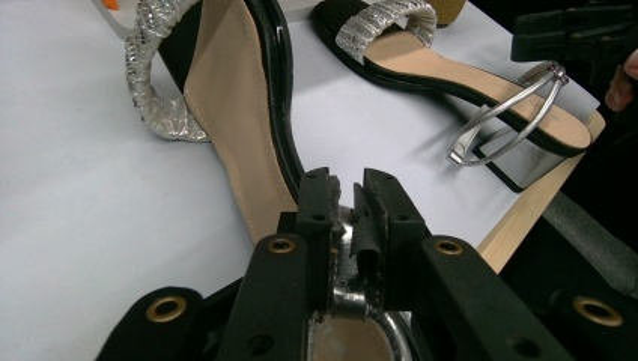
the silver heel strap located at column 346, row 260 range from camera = 8.8 cm
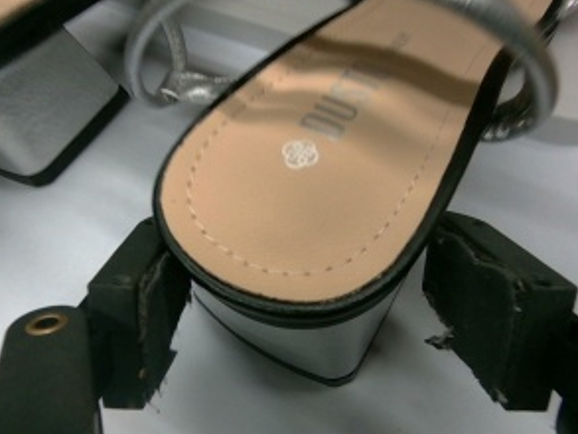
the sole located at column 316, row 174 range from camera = 7.5 cm
